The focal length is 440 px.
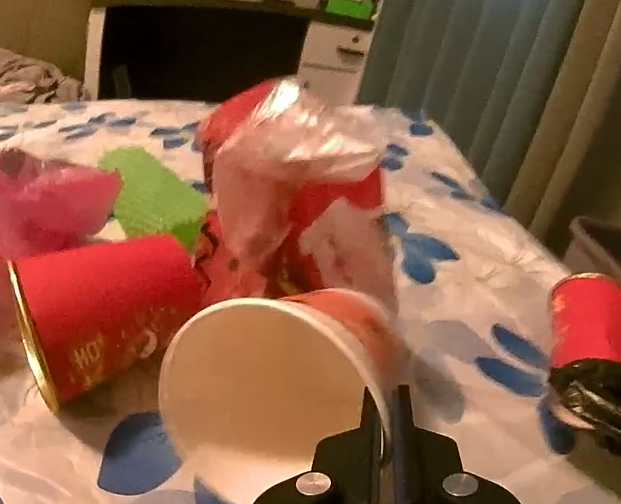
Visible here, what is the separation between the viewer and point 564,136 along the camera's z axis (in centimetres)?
51.9

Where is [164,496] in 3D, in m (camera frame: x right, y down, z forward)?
(-0.060, 0.091, 0.143)

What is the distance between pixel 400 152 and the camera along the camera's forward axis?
55.3 centimetres

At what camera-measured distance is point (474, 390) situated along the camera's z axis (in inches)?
8.50

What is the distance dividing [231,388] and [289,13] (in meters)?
1.364

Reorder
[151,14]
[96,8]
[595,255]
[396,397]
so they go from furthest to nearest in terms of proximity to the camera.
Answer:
[151,14] → [96,8] → [595,255] → [396,397]

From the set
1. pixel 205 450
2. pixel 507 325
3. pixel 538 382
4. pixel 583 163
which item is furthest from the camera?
pixel 583 163

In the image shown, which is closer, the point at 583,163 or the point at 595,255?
the point at 595,255

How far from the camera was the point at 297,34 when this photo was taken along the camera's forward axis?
1.300m

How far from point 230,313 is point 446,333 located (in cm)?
17.3

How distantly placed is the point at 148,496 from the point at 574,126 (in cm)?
59.0

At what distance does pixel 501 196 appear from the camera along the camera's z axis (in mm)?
653

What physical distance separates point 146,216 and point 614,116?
0.534m

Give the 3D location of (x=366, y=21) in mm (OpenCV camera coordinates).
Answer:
(151, -752, 1269)

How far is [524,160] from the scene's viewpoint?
0.607 meters

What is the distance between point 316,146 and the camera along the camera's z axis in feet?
0.503

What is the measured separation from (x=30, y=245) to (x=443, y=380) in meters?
0.236

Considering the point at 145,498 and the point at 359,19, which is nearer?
the point at 145,498

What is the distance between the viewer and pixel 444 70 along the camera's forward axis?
854 mm

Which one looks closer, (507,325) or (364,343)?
(364,343)

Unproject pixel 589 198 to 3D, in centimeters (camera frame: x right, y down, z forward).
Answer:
(36.8, -8.1, 49.6)

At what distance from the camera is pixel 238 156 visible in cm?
15.9

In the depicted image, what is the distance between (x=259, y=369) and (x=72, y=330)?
0.250ft
